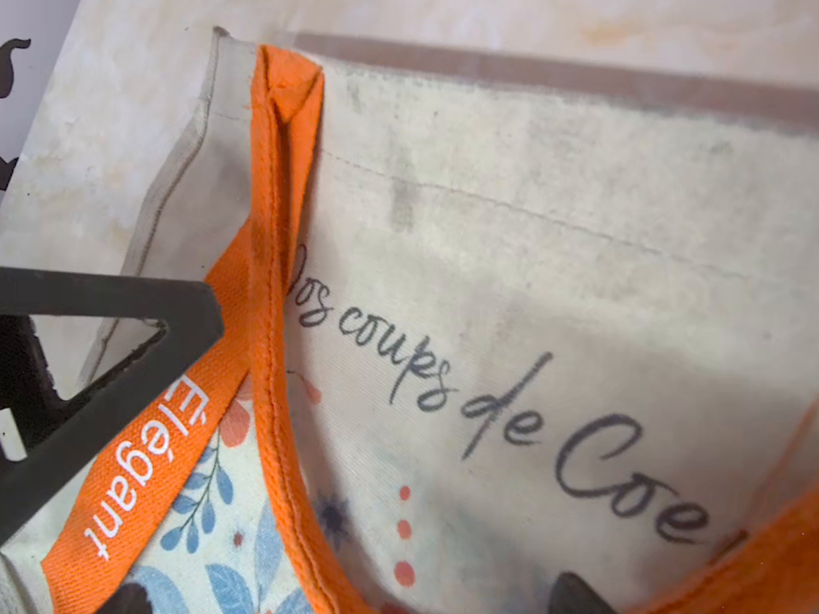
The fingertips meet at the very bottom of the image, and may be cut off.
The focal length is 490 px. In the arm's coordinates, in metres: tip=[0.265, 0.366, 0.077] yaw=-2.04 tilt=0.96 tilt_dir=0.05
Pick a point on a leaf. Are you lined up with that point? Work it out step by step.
Leaf: pixel (228, 585)
Spot straight below the gripper: (452, 583)
Gap right in the picture ~ -0.086 m
Gap up in the picture ~ -0.007 m
Picture right, in the arm's axes = (cos(yaw), sin(yaw)) = (cos(-2.04), sin(-2.04)) = (-0.452, -0.892)
Picture up, in the arm's axes = (-sin(yaw), cos(yaw)) = (0.892, -0.452)
Move = gap right * picture right + gap up * picture up = -0.086 * (-0.452, -0.892) + (-0.007) * (0.892, -0.452) = (0.033, 0.080) m
Goal = tip + move = (0.265, 0.366) + (0.033, 0.080) = (0.298, 0.446) m
Distance to move = sqrt(0.033**2 + 0.080**2) = 0.087 m
Lined up (within 0.02 m)? 0.087 >= 0.02, so no
